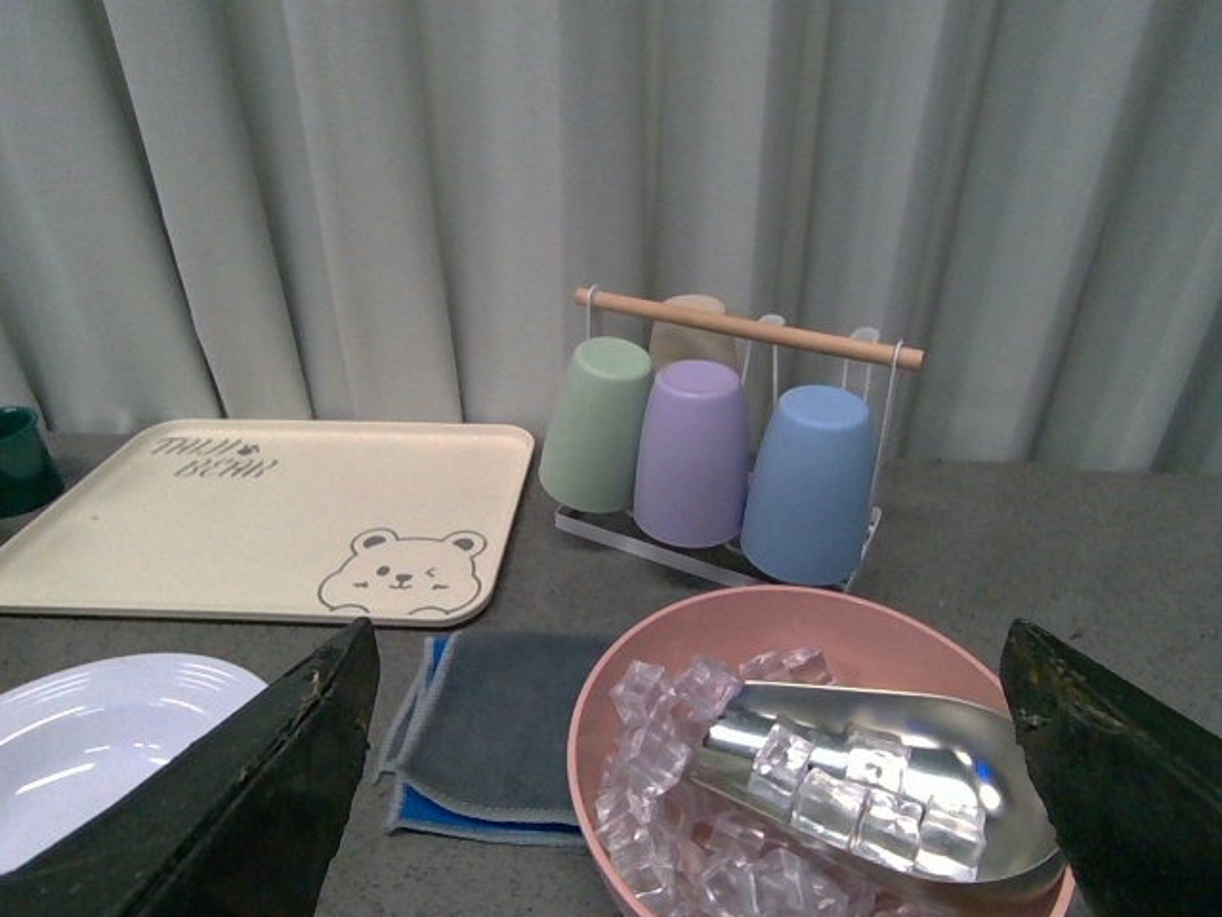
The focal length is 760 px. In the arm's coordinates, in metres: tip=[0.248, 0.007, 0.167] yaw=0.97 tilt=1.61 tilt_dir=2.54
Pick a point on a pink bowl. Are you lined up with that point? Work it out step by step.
Pink bowl: at (875, 648)
Where the gripper would land, going straight down: below the image
Error right in the image ≈ 0.119 m
Error up in the image ≈ 0.221 m
Image right, in the arm's axes = (cos(yaw), sin(yaw)) = (cos(0.97), sin(0.97)) = (0.565, 0.825)
Image up, in the arm's axes = (-sin(yaw), cos(yaw)) = (-0.825, 0.565)
Move = error right × image right + error up × image up = 0.119 × (0.565, 0.825) + 0.221 × (-0.825, 0.565) = (-0.115, 0.223) m
Target = tip + move = (0.248, 0.007) + (-0.115, 0.223) = (0.133, 0.230) m
Length of the move = √((-0.115)² + 0.223²) = 0.251 m
Lined up (within 0.02 m)? 0.251 ≥ 0.02, so no
